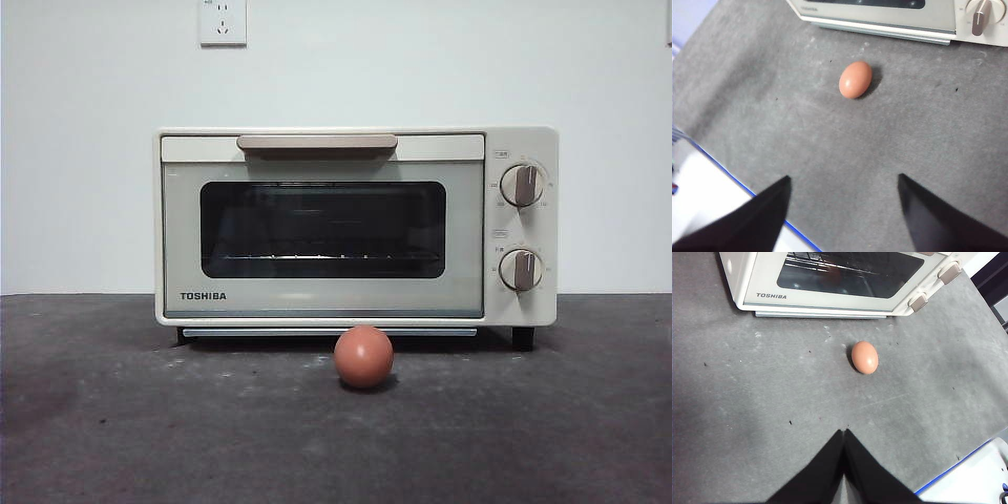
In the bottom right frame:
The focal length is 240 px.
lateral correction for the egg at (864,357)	right
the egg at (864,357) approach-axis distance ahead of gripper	277mm
